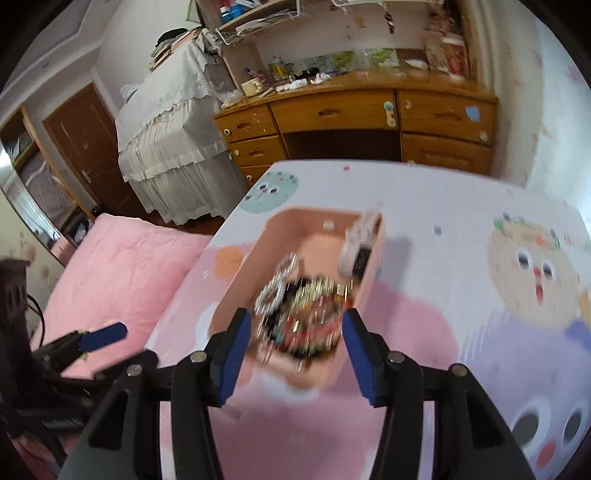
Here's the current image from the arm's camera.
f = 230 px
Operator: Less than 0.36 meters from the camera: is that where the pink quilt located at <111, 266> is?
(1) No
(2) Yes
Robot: 1
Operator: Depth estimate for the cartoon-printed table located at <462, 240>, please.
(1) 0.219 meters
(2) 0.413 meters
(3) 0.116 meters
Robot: 1
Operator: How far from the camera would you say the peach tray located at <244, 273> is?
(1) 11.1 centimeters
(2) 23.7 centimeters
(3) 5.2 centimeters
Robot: 2
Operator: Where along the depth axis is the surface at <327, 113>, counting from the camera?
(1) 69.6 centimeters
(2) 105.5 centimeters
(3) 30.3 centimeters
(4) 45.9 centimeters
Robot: 1
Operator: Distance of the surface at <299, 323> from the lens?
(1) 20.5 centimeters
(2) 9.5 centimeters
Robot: 1
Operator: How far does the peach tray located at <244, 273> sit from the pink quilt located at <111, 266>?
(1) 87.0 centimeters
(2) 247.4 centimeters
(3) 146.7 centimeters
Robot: 1
